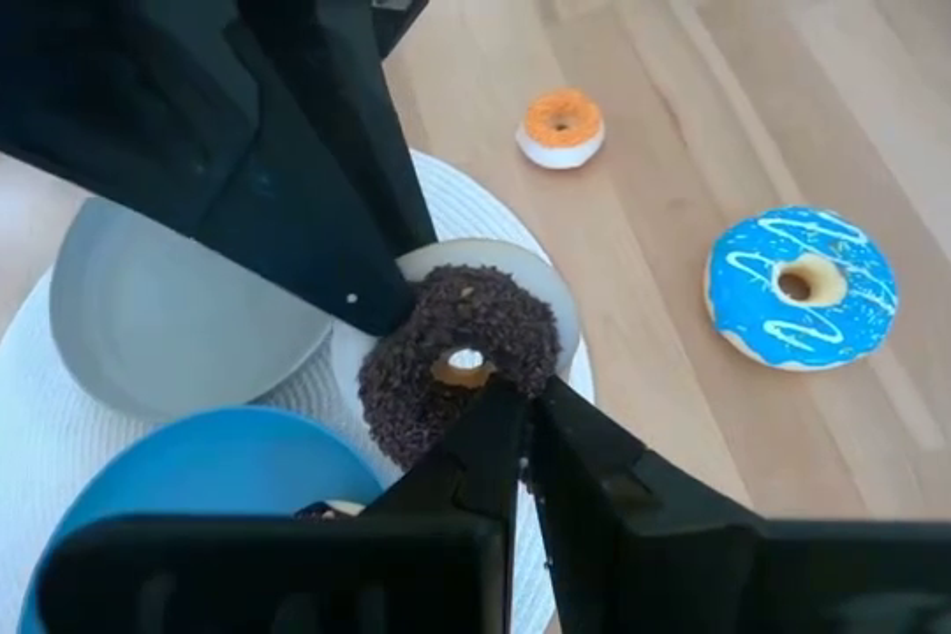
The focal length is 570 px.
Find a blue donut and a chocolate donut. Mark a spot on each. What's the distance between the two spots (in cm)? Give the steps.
Blue donut: at (802, 335), depth: about 26.1 cm
Chocolate donut: at (478, 314), depth: about 10.5 cm
Difference in the image plane: about 15.1 cm
Depth difference = 26.1 - 10.5 = 15.6 cm
Distance = sqrt(difference in the image plane^2 + depth difference^2) = sqrt(15.1^2 + 15.6^2) = 21.7 cm
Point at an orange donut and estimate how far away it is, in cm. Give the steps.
Location: (560, 134)
Edge pixels: (531, 159), (591, 100)
Apparent size = sqrt((591 - 531)^2 + (159 - 100)^2) = 84 px
True size: about 4.8 cm
Distance from the camera = focal length * true size / apparent size = 570 * 4.8 / 84 = 32.6 cm
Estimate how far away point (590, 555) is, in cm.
7.1
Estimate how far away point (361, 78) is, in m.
0.105
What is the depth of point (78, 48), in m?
0.089
